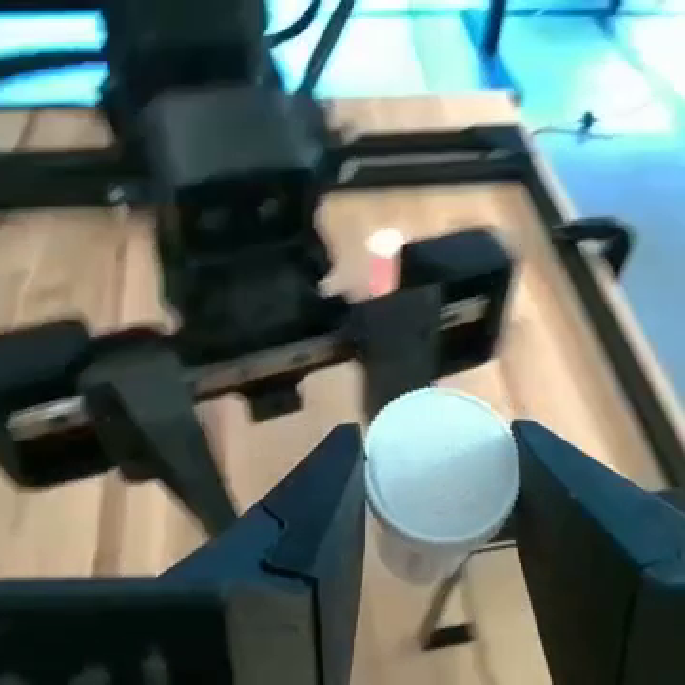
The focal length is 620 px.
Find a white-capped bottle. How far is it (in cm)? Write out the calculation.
Pixel: (436, 467)
Edge pixels: (416, 390), (467, 549)
Size in pixels = √((467 - 416)² + (549 - 390)²) = 167 px
Real size ≈ 2.6 cm
Distance from the camera = focal length · real size / size in pixels = 620 · 2.6 / 167 = 9.7 cm
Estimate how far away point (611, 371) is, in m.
0.526
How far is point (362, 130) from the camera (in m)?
0.708
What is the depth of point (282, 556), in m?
0.062
